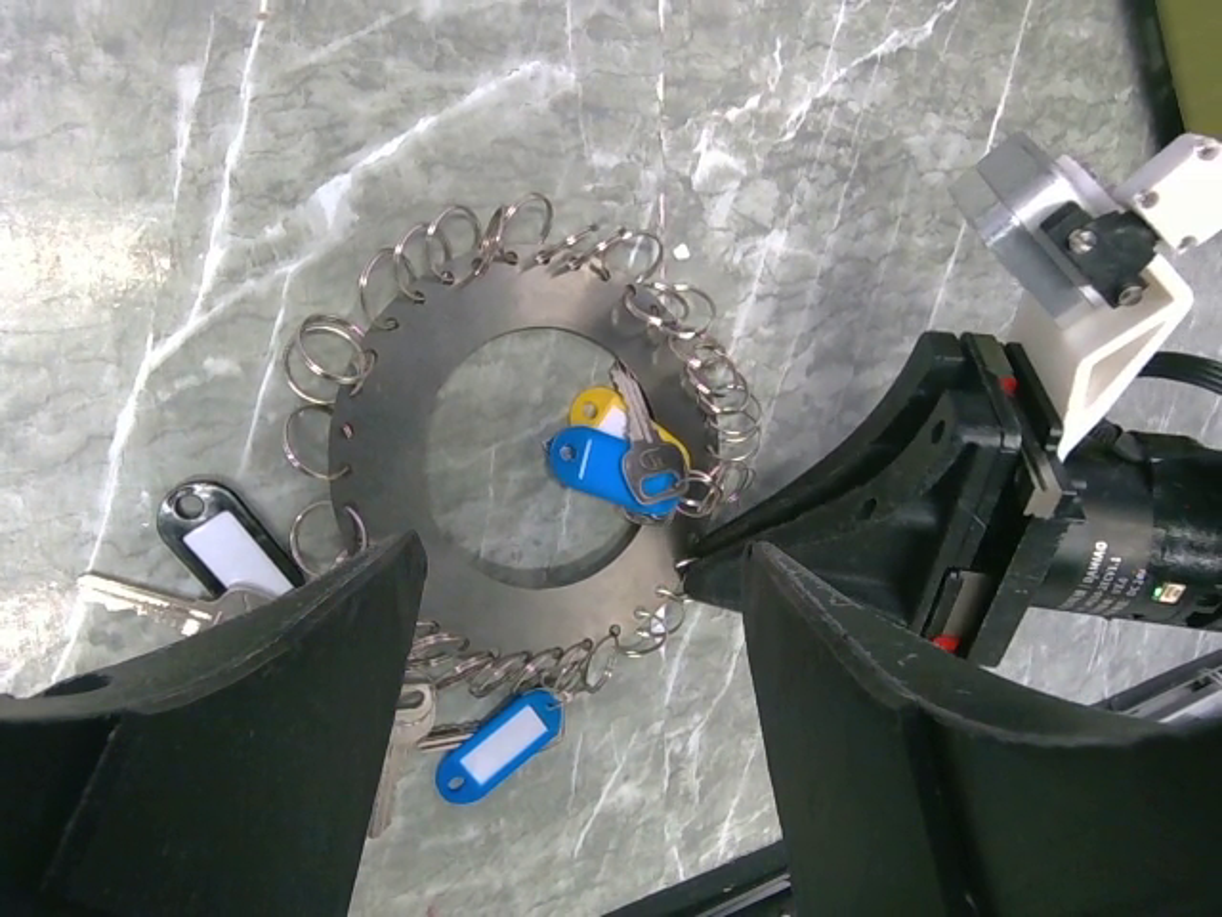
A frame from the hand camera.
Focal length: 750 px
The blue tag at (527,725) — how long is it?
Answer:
approximately 2.0 in
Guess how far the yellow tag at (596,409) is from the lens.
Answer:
approximately 10.2 in
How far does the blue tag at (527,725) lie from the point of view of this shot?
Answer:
approximately 10.3 in
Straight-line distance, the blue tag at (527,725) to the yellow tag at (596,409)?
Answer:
approximately 4.4 in
